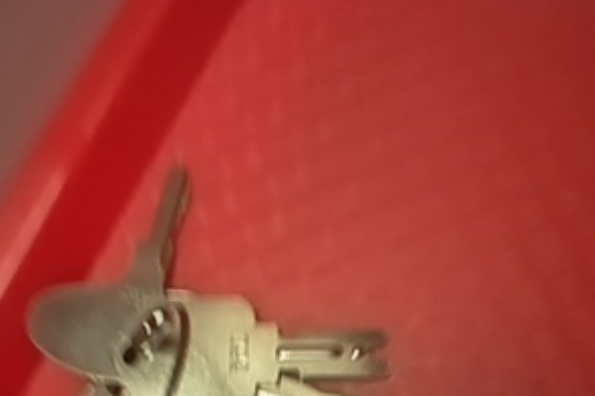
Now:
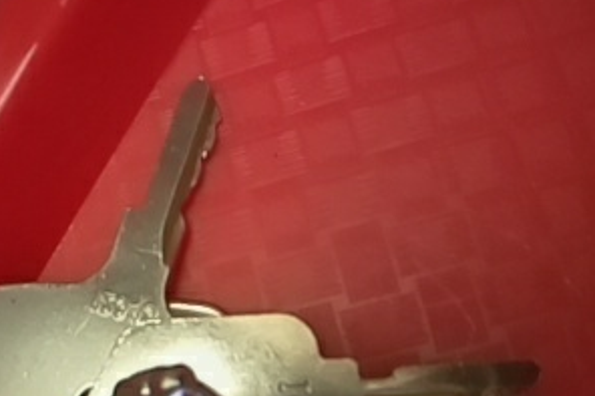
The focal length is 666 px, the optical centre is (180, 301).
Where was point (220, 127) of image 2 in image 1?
[187, 195]
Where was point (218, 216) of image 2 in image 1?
[188, 248]
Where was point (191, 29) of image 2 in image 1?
[166, 136]
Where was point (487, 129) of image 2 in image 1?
[347, 186]
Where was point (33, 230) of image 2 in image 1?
[74, 263]
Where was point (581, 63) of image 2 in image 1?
[402, 142]
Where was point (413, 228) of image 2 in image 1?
[306, 247]
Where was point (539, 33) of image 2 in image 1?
[376, 126]
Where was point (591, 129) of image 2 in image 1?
[409, 181]
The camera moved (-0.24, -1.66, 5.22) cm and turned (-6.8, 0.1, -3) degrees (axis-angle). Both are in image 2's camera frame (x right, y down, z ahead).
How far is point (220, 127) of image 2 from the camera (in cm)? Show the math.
Same point in image 1: (187, 195)
Lens distortion: small
Corrected for the turn = (187, 195) rotated by (6.8, -0.1, 3) degrees = (194, 113)
Shift in x = 194 − 220 = -26 px
Pixels from centre = 194 − 180 = 14 px
Depth = (focal length × move right − pixels from centre × move ahead) ÷ shift = (666 × (-0.24) − 14 × 5.22) ÷ (-26) = (-159.84 − 73.08) ÷ (-26) = -232.92 ÷ (-26) = 9.0 cm
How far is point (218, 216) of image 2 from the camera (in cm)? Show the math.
Same point in image 1: (188, 248)
Lens distortion: small
Corrected for the turn = (188, 248) rotated by (6.8, -0.1, 3) degrees = (192, 168)
Shift in y = 168 − 216 = -48 px
Pixels from centre = 168 − 301 = -133 px
Depth = (focal length × move down − pixels from centre × move ahead) ÷ shift = (666 × (-1.66) − (-133) × 5.22) ÷ (-48) = (-1105.56 − (-694.26)) ÷ (-48) = -411.3 ÷ (-48) = 8.6 cm
